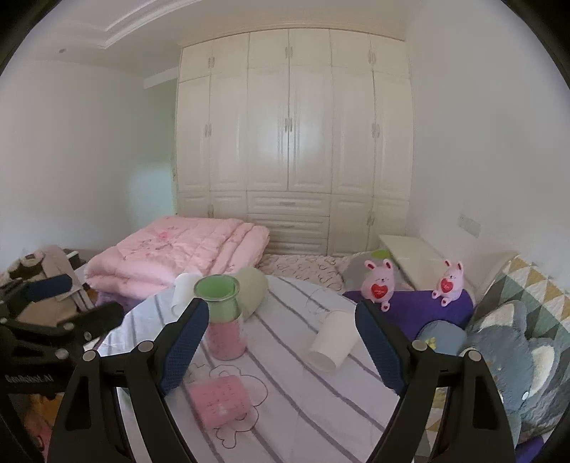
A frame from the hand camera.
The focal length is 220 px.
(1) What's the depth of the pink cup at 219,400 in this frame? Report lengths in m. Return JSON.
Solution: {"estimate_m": 0.197}
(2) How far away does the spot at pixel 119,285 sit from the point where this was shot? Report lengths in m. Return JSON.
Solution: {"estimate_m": 0.916}
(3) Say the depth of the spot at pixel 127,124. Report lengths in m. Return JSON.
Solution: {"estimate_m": 2.145}
